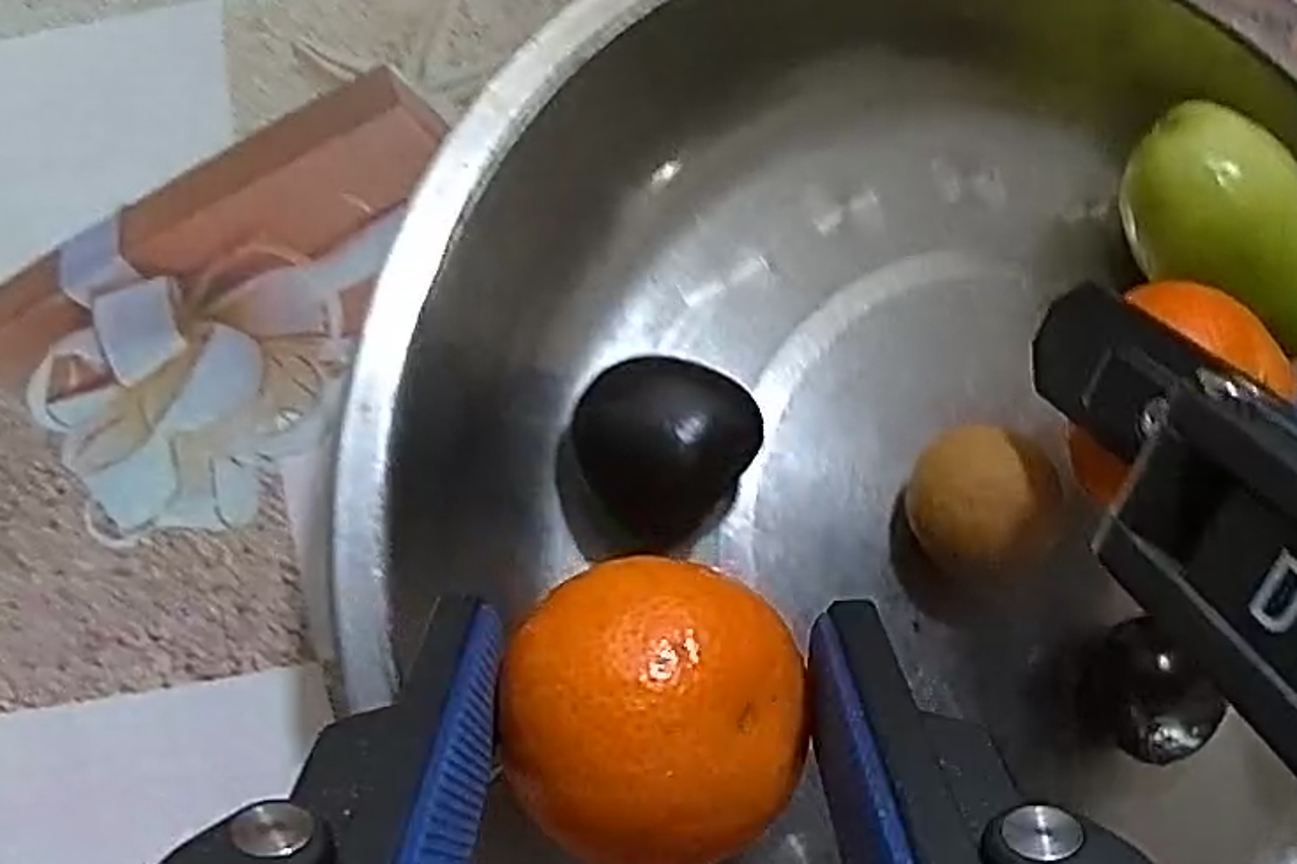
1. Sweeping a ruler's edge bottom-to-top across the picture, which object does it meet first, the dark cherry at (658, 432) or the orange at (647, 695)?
The orange.
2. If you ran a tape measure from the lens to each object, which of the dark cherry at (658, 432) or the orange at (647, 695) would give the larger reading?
The dark cherry.
